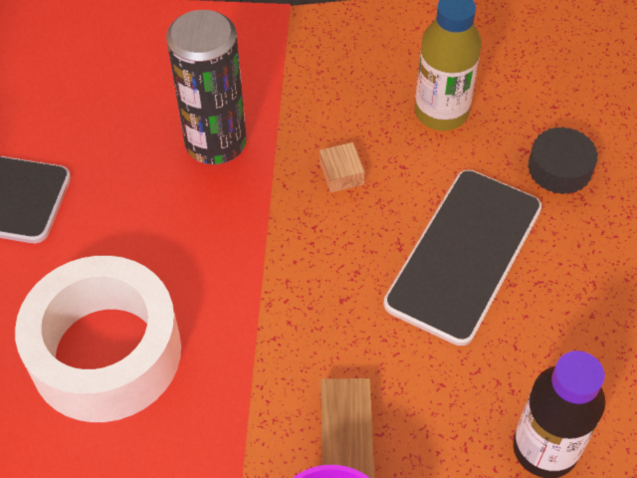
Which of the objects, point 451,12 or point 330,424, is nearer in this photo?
point 330,424

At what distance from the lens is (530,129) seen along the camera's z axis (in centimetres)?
90.8

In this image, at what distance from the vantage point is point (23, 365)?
0.78 metres

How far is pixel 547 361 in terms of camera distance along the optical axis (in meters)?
0.78

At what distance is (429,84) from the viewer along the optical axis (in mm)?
867

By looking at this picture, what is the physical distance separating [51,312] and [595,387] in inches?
15.22

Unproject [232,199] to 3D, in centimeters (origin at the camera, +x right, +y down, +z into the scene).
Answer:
(-7.1, -3.3, 86.7)

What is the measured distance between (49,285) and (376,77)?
1.162 feet

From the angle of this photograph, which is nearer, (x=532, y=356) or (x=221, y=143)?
(x=532, y=356)

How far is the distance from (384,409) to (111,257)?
0.756 feet

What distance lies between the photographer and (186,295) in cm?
81.6

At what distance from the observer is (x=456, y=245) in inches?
32.74

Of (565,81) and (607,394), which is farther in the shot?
(565,81)

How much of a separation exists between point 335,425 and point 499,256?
0.20 metres

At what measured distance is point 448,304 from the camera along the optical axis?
0.80 metres

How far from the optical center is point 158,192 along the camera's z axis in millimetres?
871

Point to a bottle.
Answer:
(560, 415)

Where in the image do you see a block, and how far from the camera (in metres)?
[341,167], 0.863 metres

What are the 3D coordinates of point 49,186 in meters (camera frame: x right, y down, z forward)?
(-0.222, -0.043, 0.864)
